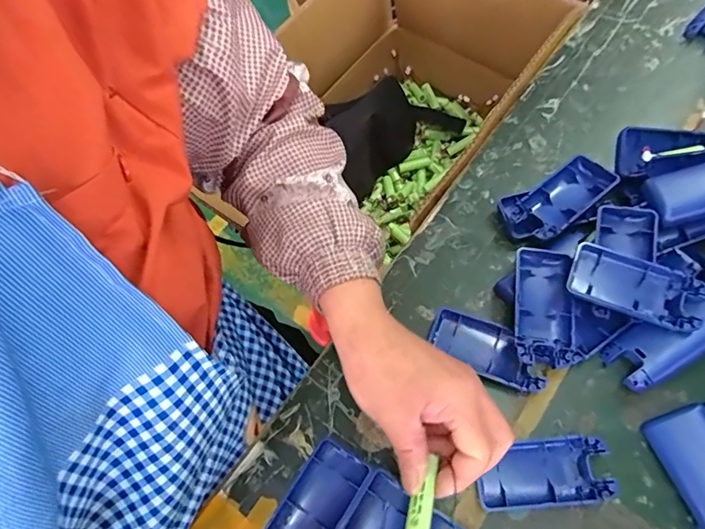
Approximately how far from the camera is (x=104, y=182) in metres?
0.191

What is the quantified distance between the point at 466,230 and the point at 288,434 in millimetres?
232

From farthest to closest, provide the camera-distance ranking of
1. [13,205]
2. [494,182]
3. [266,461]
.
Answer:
[494,182] → [266,461] → [13,205]

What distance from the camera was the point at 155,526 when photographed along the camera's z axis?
24.5 centimetres

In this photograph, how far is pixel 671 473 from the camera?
0.979 feet

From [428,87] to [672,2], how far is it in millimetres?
338

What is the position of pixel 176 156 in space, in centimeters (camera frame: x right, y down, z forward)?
(-9.0, -5.4, 23.9)

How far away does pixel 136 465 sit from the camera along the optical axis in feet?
0.776

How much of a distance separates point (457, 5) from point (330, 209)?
1.583ft

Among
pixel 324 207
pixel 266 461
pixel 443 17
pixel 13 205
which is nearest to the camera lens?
pixel 13 205

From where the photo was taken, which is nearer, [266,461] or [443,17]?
[266,461]

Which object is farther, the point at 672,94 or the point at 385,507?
the point at 672,94

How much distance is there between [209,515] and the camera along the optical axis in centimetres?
32.3

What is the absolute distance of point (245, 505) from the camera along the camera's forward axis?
0.323m

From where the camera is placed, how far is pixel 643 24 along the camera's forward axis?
510mm

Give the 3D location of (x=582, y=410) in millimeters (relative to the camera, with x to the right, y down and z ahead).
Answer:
(173, 110, 326)

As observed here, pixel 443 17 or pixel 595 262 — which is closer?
pixel 595 262

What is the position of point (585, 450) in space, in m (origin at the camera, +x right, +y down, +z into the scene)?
(0.167, 0.133, 0.309)

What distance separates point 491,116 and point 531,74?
7.6 cm

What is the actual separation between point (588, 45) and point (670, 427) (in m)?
0.401

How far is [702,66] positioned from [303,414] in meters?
0.542

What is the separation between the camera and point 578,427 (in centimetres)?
31.9

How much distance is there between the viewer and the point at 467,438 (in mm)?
248
